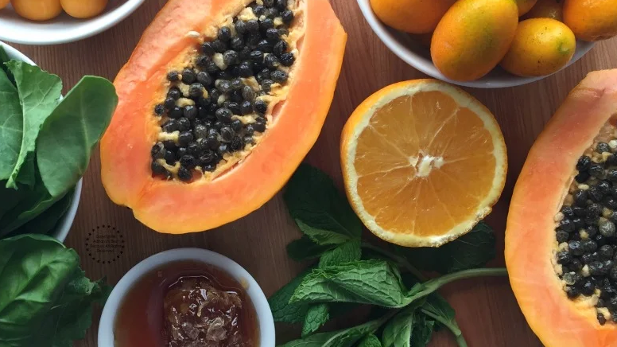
measured depth of the papaya half seen at <222, 95>: 44.4cm
measured depth of the honey in bowl seen at <187, 336>: 45.4cm
measured depth of the collard green leaf seen at <17, 314>: 40.0cm
measured depth of the halved orange seen at <422, 161>: 45.9cm
measured depth of the surface at <424, 193>: 46.1cm
